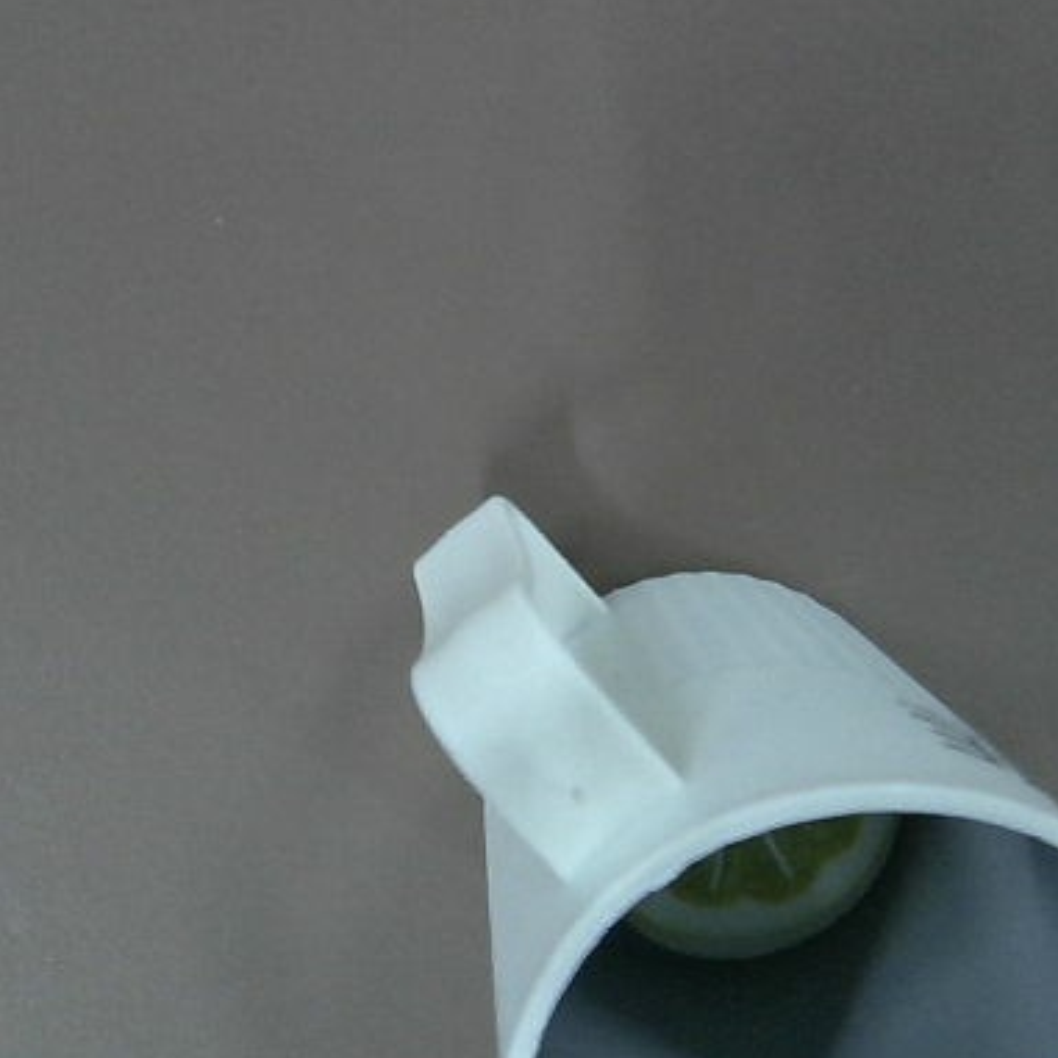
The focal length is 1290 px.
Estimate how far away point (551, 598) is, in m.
0.169
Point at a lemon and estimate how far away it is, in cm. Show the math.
Position in the image: (776, 873)
Opposite edges: (643, 933), (887, 856)
Span in the image = √((887 − 643)² + (933 − 856)²) = 256 px
True span ≈ 4.4 cm
Distance = focal length × true span ÷ span in the image = 1290 × 4.4 ÷ 256 = 22.2 cm
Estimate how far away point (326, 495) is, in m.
0.224
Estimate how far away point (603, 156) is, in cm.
21.2
